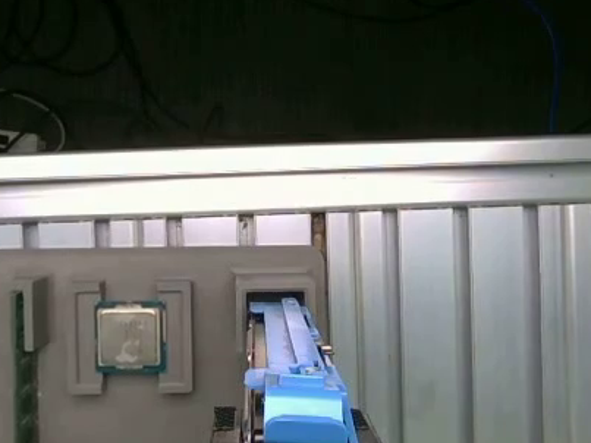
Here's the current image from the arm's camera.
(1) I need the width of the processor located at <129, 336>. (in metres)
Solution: 0.035 metres
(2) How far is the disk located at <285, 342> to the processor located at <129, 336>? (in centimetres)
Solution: 13.3 centimetres
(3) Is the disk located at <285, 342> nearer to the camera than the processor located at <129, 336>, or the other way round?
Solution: the disk
